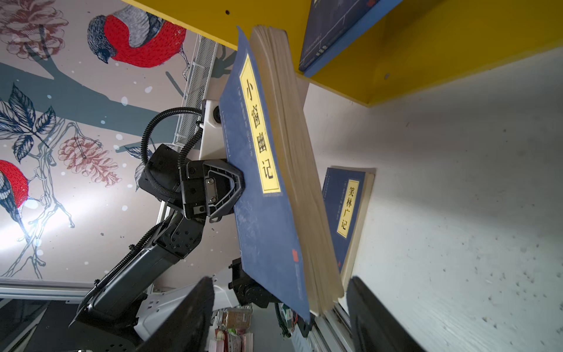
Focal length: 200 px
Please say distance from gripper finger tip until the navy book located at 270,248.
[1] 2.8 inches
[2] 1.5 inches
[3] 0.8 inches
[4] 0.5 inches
1

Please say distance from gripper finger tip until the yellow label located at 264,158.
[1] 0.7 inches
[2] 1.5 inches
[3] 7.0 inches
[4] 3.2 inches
4

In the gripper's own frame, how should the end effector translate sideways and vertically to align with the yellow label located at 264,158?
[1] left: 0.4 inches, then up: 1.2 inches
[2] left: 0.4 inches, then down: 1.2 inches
1

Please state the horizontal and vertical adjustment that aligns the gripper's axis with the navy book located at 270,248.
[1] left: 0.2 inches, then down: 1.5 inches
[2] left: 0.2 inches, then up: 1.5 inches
1

